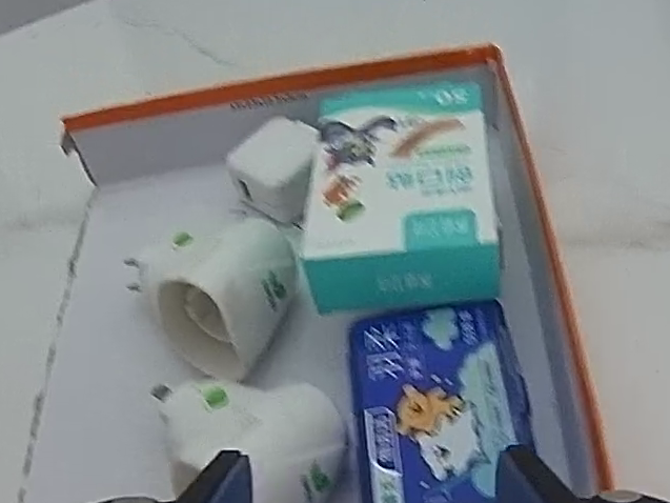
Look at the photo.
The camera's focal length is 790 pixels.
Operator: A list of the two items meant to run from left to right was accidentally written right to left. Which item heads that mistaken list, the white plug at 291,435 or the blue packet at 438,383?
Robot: the blue packet
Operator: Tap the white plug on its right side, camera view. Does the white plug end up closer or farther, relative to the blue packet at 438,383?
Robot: farther
